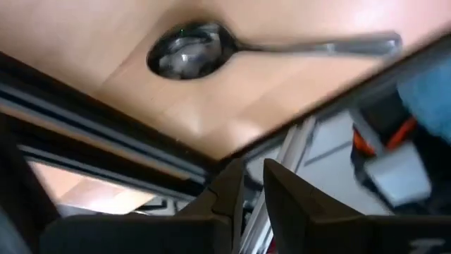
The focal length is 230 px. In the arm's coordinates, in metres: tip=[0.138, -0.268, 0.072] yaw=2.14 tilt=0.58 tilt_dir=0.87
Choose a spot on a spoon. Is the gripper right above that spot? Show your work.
Spoon: pixel (194, 55)
Going straight down, the gripper lands at: (217, 58)
Error right in the picture ≈ -0.016 m
Error up in the picture ≈ 0.004 m
Picture right, in the arm's axes = (cos(yaw), sin(yaw)) = (cos(2.14), sin(2.14)) = (-0.539, 0.842)
Picture up, in the arm's axes = (-sin(yaw), cos(yaw)) = (-0.842, -0.539)
Move = error right · picture right + error up · picture up = -0.016 · (-0.539, 0.842) + 0.004 · (-0.842, -0.539) = (0.005, -0.016) m
Target = tip + move = (0.138, -0.268) + (0.005, -0.016) = (0.143, -0.284) m
Distance to move = √(0.005² + (-0.016)²) = 0.017 m
Lined up (within 0.02 m)? 0.017 < 0.02, so yes
